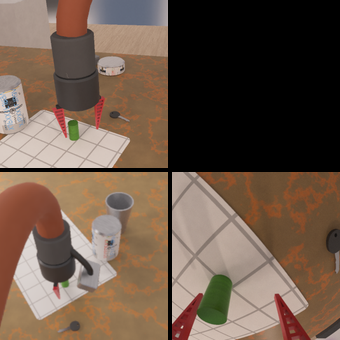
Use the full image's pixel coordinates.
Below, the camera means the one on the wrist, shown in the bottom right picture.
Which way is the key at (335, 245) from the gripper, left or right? right
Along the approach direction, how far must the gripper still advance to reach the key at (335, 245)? 1.0 centimeters
